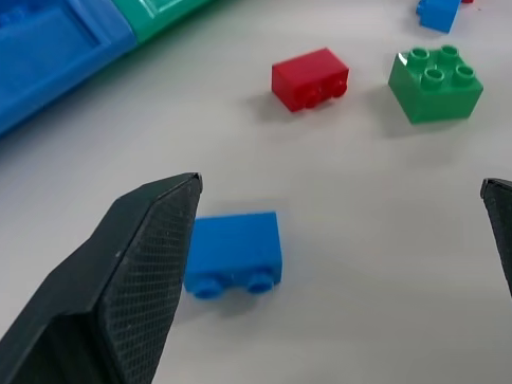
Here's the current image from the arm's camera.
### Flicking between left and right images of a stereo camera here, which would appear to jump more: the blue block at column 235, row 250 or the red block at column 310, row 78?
The blue block.

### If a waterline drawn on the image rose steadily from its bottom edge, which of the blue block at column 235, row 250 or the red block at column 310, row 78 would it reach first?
The blue block.

